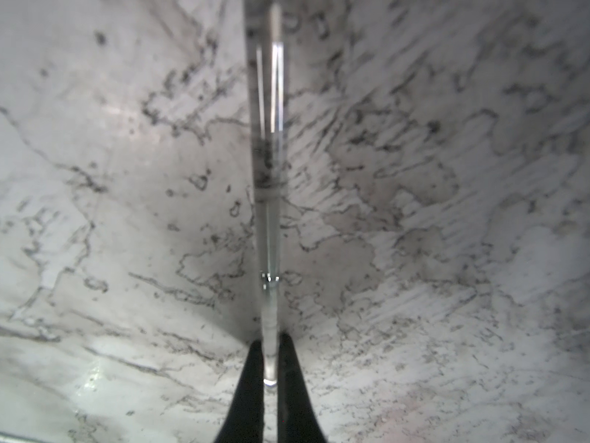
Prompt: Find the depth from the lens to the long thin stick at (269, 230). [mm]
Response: Roughly 66 millimetres from the viewpoint.

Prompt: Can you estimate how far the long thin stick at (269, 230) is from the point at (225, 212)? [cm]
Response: My estimate is 1.3 centimetres.

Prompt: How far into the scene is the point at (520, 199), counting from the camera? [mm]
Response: Maybe 77 millimetres.

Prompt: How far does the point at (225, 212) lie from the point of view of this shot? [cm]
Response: 6.0 centimetres.

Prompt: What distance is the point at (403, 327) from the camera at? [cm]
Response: Around 10.6 centimetres.

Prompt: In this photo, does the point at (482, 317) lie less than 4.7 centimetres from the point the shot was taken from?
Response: no

